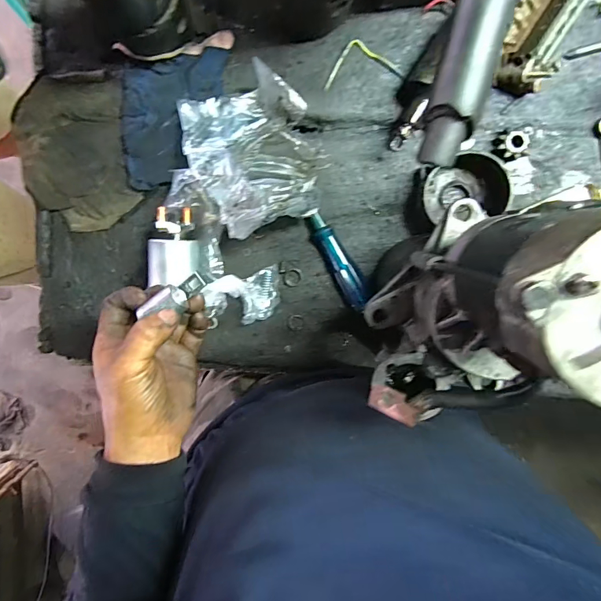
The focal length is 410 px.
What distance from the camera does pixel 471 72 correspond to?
0.749 ft

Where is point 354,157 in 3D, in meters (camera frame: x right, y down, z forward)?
(0.055, -0.158, 0.466)

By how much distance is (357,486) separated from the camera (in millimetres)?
249

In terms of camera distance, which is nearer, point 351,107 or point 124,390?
point 124,390

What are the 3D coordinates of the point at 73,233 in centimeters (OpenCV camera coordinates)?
(-27.0, -7.9, 45.1)

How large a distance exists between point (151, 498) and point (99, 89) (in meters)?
0.416

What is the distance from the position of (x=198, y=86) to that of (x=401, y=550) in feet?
1.436

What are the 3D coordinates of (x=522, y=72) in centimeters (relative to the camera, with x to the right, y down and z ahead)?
(20.9, -22.2, 43.1)

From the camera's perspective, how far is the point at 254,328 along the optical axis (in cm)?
48.7

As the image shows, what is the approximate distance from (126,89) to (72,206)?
143mm

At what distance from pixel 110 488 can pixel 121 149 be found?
347 mm

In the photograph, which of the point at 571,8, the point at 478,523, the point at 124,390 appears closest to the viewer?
the point at 478,523

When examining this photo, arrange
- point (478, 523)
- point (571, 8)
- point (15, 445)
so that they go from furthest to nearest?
point (15, 445) → point (571, 8) → point (478, 523)

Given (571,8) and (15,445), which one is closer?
(571,8)

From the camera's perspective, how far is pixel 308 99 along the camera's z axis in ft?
1.467

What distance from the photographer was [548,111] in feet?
1.533

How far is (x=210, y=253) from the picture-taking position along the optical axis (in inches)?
18.02

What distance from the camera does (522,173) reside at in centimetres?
48.0

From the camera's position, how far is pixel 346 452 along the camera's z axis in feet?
0.892

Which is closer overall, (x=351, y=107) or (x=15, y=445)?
(x=351, y=107)

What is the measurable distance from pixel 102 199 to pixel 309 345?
0.966 feet

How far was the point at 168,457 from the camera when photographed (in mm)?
313

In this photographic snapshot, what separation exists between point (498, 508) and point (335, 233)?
0.304 m
